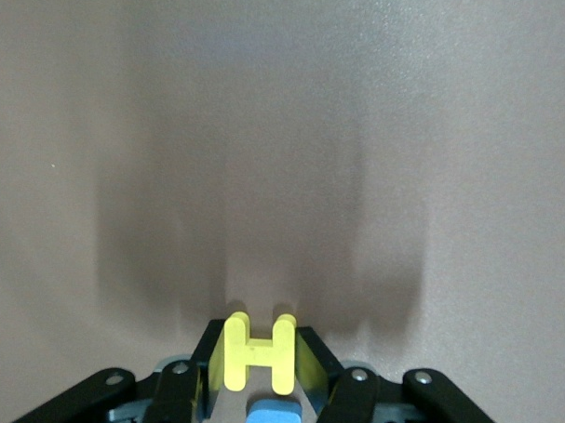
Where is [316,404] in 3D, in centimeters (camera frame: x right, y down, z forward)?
(0.9, 5.0, 9.2)

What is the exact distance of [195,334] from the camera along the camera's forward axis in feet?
0.52

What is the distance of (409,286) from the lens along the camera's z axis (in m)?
0.15

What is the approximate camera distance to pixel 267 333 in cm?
15.4

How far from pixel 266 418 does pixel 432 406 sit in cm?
7.7

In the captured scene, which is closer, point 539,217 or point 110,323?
point 539,217

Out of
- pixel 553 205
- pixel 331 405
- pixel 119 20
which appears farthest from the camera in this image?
pixel 119 20

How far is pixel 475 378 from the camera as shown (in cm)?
14.4

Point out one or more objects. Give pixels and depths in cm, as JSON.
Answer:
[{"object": "blue letter", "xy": [275, 420], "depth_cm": 14.8}]

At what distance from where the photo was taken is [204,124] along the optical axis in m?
0.15

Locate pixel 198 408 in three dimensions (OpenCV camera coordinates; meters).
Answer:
(-0.024, 0.057, 0.102)

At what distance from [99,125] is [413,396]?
161 millimetres

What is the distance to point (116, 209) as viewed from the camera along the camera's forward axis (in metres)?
0.16

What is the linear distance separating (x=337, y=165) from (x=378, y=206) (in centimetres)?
2.3

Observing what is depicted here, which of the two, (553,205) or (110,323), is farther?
(110,323)

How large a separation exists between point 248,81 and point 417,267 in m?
0.10

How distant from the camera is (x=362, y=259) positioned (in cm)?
14.8

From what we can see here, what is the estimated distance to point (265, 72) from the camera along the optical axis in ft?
0.49
